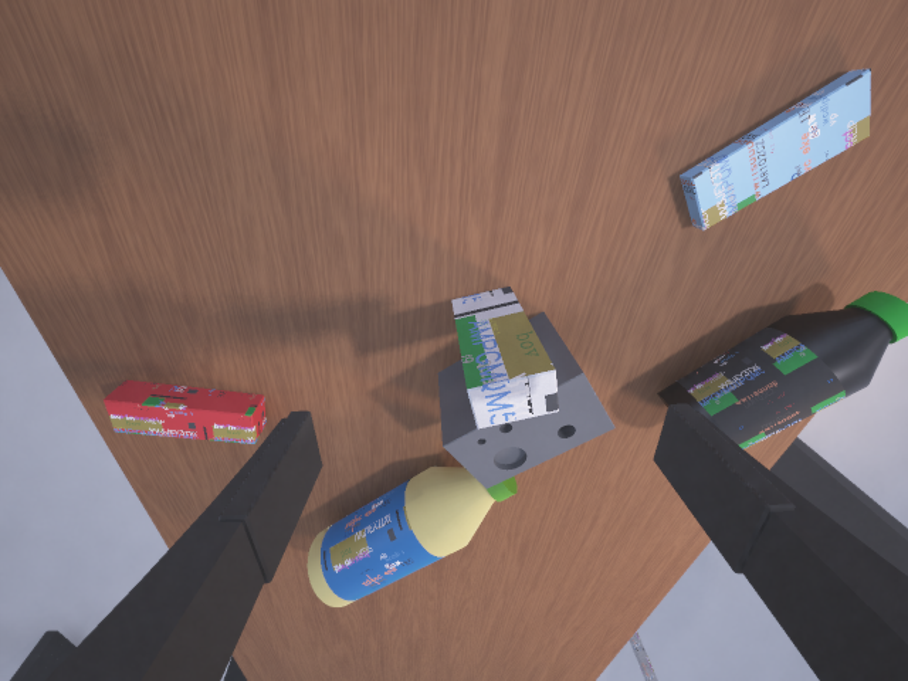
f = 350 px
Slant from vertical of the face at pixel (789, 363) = 29°
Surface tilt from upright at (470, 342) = 0°
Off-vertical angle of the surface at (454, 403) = 0°
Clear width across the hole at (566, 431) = 10 millimeters
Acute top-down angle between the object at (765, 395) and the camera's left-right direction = 42°
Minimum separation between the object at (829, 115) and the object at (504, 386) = 105 millimeters
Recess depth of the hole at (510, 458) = 4 millimeters
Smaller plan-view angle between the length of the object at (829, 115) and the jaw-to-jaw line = 32°
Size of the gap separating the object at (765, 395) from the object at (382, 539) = 119 millimeters
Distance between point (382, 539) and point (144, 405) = 177 millimeters
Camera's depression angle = 58°
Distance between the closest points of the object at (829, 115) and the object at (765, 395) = 84 millimeters
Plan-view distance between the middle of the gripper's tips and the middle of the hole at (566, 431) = 83 millimeters
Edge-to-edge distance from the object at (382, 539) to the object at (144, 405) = 100 millimeters
